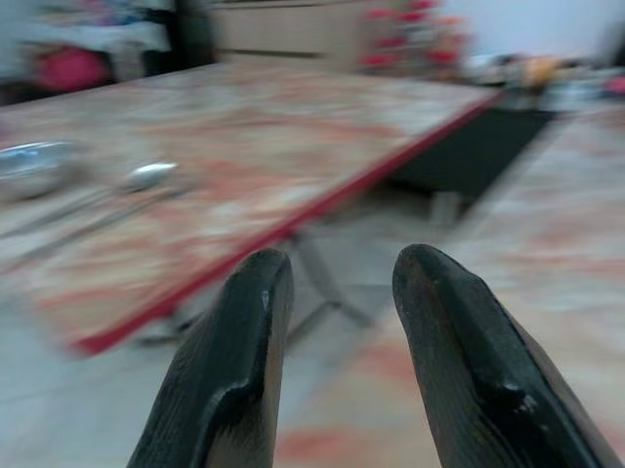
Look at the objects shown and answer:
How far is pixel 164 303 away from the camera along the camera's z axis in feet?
0.976

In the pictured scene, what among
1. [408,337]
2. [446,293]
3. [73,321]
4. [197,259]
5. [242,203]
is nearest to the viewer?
[446,293]

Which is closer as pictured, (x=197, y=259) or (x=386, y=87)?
(x=197, y=259)

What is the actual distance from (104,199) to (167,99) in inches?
19.70

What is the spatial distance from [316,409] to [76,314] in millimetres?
180

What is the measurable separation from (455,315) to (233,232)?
0.993 ft

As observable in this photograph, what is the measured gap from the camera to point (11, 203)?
1.368ft

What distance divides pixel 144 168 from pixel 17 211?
138mm

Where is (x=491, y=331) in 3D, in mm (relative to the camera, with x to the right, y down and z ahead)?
(29, 16, 66)

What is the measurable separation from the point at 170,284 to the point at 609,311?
0.301m

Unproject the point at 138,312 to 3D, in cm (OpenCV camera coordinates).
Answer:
(-12.7, 5.6, 28.4)

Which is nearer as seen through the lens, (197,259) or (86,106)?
(197,259)

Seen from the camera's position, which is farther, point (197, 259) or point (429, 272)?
point (197, 259)

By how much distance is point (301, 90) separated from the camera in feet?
2.858

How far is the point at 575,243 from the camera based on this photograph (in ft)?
1.045

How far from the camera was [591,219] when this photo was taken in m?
0.352

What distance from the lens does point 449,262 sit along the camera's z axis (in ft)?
0.273

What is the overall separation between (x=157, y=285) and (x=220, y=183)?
176 mm

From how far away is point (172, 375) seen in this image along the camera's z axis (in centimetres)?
6.4

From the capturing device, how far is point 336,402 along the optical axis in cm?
20.0

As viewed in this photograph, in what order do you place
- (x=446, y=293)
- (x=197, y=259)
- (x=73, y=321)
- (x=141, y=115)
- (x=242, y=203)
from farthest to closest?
(x=141, y=115), (x=242, y=203), (x=197, y=259), (x=73, y=321), (x=446, y=293)

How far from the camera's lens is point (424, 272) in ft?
0.270

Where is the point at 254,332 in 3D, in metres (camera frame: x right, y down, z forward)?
(-0.010, 0.016, 0.064)
